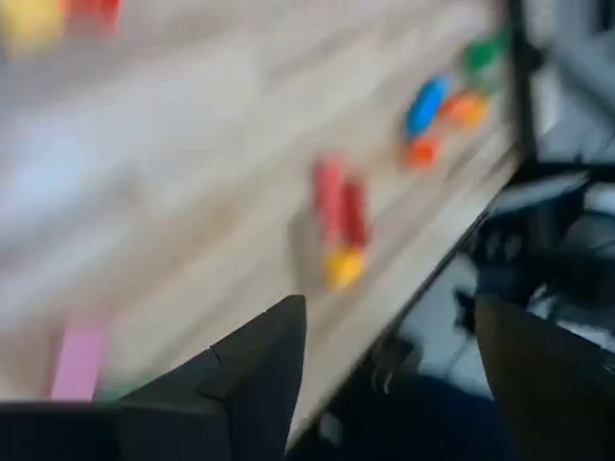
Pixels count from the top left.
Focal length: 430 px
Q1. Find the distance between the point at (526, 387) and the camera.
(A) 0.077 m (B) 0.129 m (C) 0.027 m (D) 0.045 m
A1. A

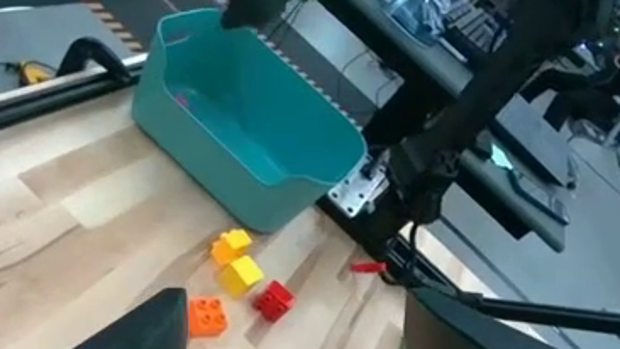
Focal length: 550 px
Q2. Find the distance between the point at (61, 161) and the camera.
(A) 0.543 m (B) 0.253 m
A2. A

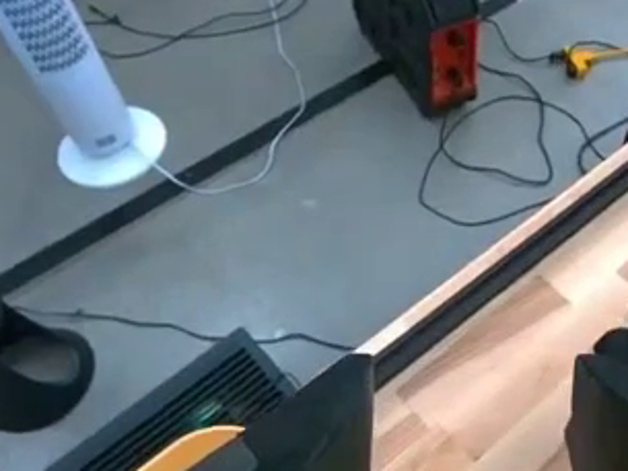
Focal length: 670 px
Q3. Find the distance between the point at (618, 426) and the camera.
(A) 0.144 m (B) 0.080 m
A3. B

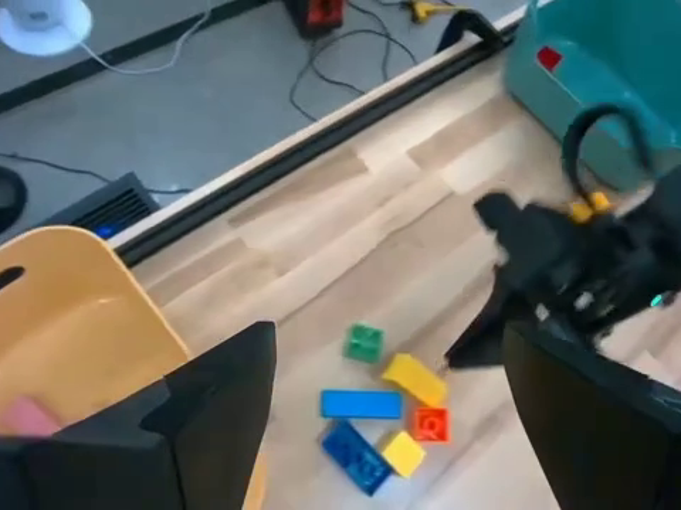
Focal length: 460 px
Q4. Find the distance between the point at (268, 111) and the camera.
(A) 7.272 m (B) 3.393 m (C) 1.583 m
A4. C

